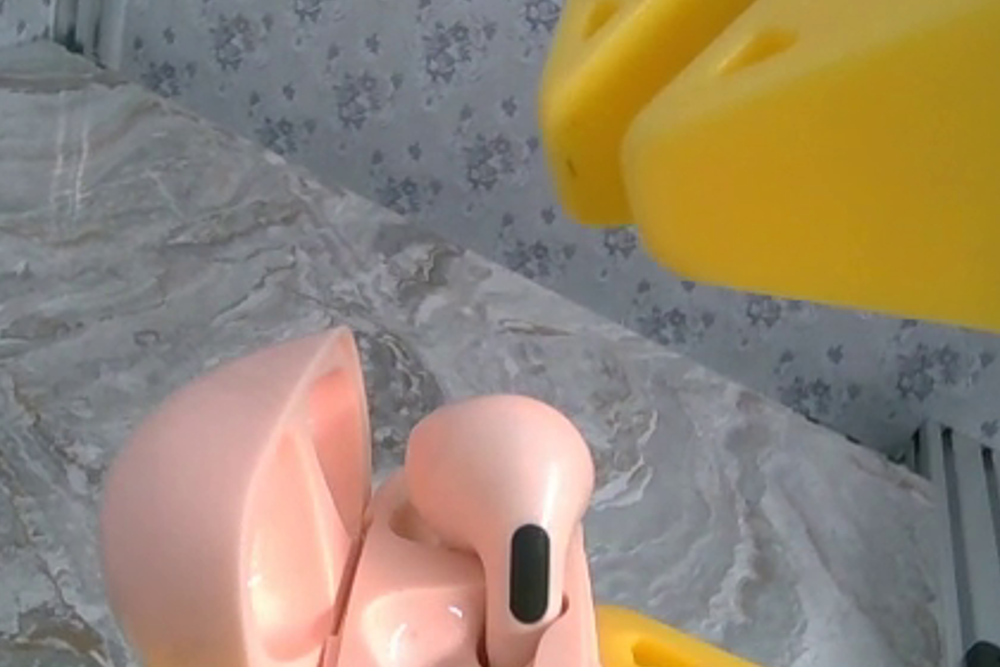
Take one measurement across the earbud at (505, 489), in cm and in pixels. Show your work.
Real size: about 1.9 cm
Opposite edges: (464, 401), (561, 606)
Size in the image = sqrt((561 - 464)^2 + (606 - 401)^2) = 227 px
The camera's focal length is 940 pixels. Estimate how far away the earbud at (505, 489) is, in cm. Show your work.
Distance = focal length * real size / size in the image = 940 * 1.9 / 227 = 7.9 cm
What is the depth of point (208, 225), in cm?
58.7
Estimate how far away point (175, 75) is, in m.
0.788
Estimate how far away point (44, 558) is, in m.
0.366
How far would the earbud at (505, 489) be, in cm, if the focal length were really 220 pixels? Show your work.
Distance = focal length * real size / size in the image = 220 * 1.9 / 227 = 1.8 cm
